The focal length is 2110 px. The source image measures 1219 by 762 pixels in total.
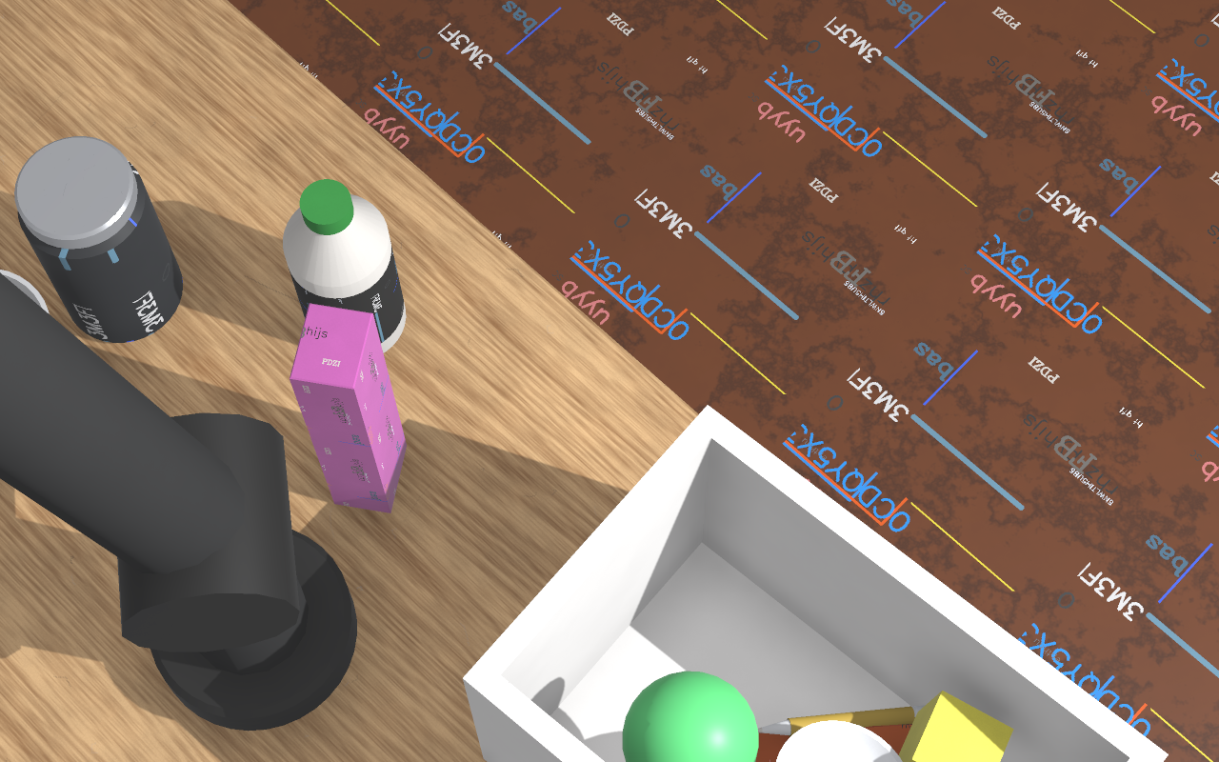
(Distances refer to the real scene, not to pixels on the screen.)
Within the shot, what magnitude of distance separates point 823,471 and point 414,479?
0.865m

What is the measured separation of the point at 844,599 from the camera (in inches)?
46.78

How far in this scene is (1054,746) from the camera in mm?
1130

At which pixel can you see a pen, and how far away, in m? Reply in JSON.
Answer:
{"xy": [852, 718], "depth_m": 1.166}

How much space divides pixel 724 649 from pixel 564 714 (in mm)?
104

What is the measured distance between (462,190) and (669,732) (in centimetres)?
122.5

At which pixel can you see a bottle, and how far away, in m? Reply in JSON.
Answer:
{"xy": [344, 257], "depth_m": 1.240}

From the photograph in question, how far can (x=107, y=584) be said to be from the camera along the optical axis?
4.225 ft

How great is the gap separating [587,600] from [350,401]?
0.168 metres

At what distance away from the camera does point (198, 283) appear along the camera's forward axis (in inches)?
53.97

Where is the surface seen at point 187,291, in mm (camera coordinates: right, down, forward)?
(-274, -58, 1368)

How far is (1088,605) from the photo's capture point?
2.052 meters

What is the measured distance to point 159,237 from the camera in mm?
1295

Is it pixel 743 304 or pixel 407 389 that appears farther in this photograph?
pixel 743 304

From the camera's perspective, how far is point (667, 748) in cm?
109.6

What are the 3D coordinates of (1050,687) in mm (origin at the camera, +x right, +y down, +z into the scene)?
(226, 157, 1082)

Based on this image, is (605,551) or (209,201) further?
(209,201)

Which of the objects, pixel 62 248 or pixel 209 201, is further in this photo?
pixel 209 201

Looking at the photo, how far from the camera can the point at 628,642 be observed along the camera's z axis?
4.156 ft
